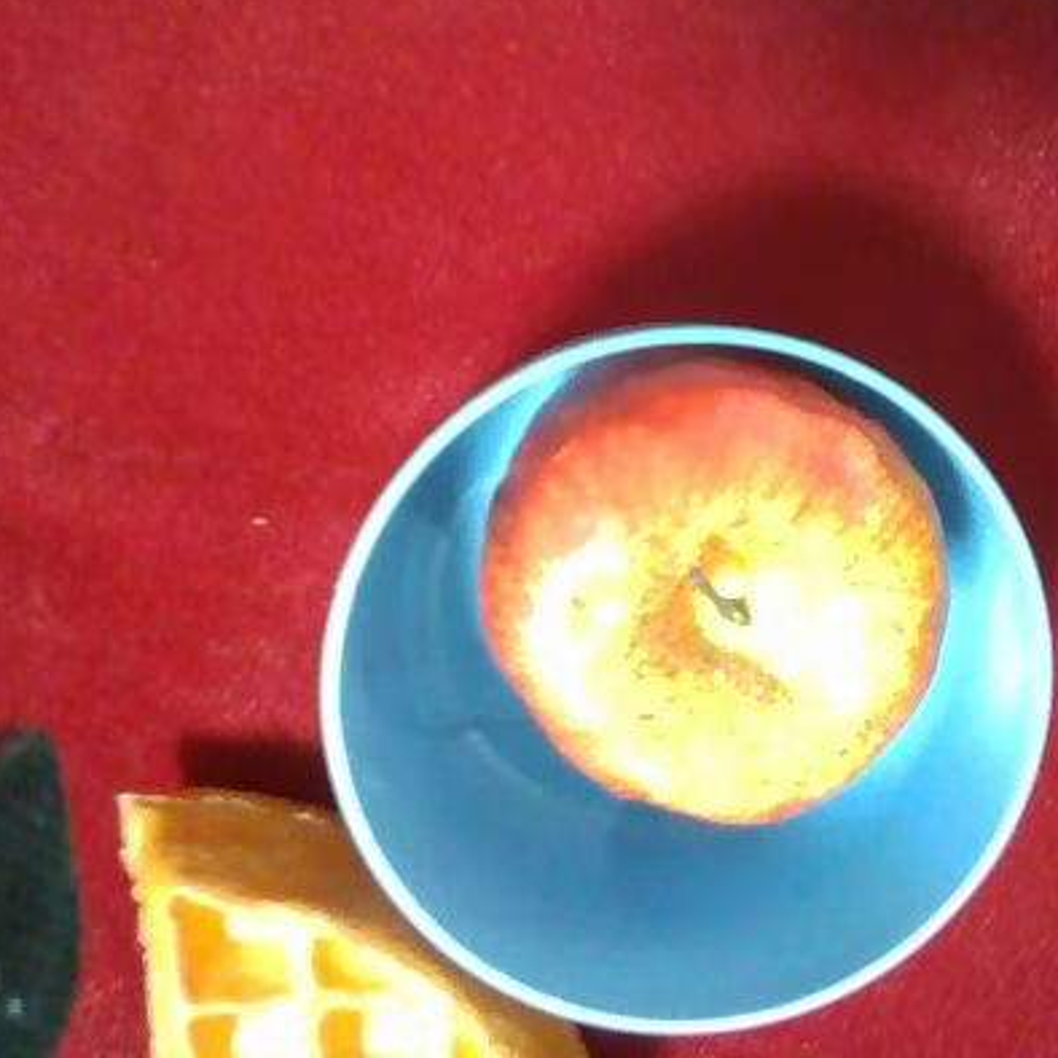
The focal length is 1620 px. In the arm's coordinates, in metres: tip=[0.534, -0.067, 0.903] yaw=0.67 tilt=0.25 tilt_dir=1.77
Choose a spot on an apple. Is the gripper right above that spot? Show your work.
Apple: pixel (715, 554)
Spot straight below the gripper: (619, 497)
Gap right in the image ≈ 0.013 m
Gap up in the image ≈ -0.009 m
Image right, in the arm's axes = (cos(yaw), sin(yaw)) = (cos(0.67), sin(0.67)) = (0.784, 0.621)
Image up, in the arm's axes = (-sin(yaw), cos(yaw)) = (-0.621, 0.784)
Move = gap right × image right + gap up × image up = 0.013 × (0.784, 0.621) + (-0.009) × (-0.621, 0.784) = (0.016, 0.001) m
New position = tip + move = (0.534, -0.067) + (0.016, 0.001) = (0.550, -0.066) m
Length of the move = √(0.016² + 0.001²) = 0.016 m
Lined up (within 0.02 m)? 0.016 < 0.02, so yes
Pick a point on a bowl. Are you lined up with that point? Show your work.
Bowl: pixel (627, 917)
Spot straight below the gripper: (619, 497)
Gap right in the image ≈ 0.002 m
Gap up in the image ≈ -0.082 m
Image right, in the arm's axes = (cos(yaw), sin(yaw)) = (cos(0.67), sin(0.67)) = (0.784, 0.621)
Image up, in the arm's axes = (-sin(yaw), cos(yaw)) = (-0.621, 0.784)
Move = gap right × image right + gap up × image up = 0.002 × (0.784, 0.621) + (-0.082) × (-0.621, 0.784) = (0.052, -0.063) m
New position = tip + move = (0.534, -0.067) + (0.052, -0.063) = (0.586, -0.130) m
Length of the move = √(0.052² + (-0.063)²) = 0.082 m
Lined up (within 0.02 m)? 0.082 ≥ 0.02, so no
